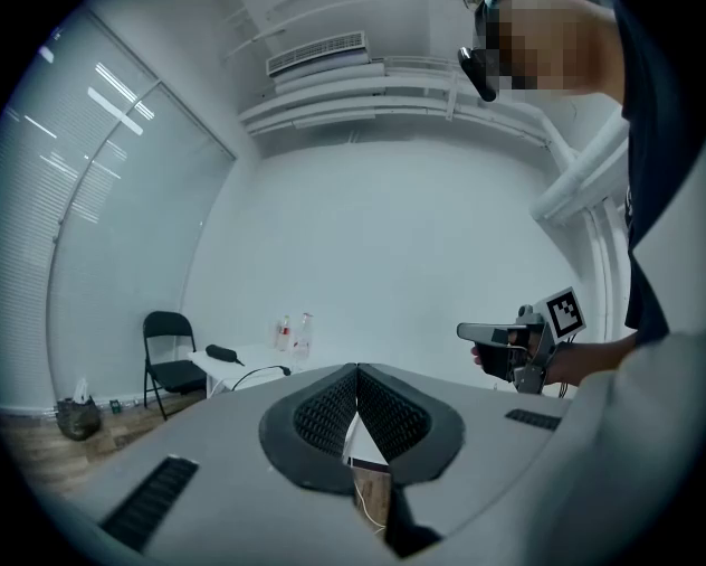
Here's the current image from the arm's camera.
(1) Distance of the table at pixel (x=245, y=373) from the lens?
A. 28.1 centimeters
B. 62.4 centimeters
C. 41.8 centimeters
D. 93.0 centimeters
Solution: B
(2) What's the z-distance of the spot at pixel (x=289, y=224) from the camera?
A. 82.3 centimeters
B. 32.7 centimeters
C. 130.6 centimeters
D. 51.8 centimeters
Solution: C
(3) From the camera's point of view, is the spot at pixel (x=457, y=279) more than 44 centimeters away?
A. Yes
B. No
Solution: A
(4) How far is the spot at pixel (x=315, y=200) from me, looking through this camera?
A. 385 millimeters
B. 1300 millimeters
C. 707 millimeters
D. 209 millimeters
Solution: B
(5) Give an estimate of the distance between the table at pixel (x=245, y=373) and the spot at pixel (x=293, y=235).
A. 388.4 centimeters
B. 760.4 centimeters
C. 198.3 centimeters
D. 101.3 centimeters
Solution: D
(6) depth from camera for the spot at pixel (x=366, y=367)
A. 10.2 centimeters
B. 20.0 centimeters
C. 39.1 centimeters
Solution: A
